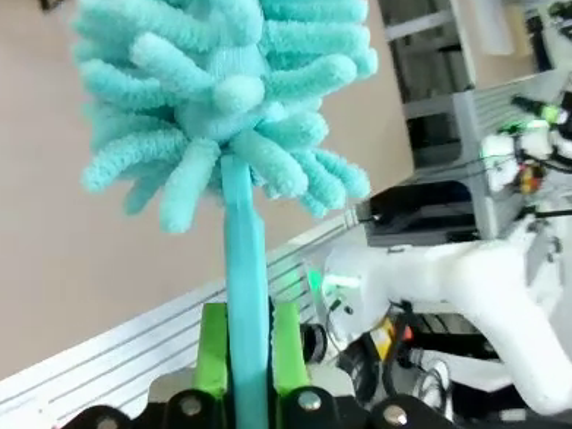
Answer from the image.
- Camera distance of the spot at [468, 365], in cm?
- Roughly 223.4 cm.
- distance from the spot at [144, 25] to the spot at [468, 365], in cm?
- Roughly 240.5 cm.
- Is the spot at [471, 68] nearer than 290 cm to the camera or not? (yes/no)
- Yes.
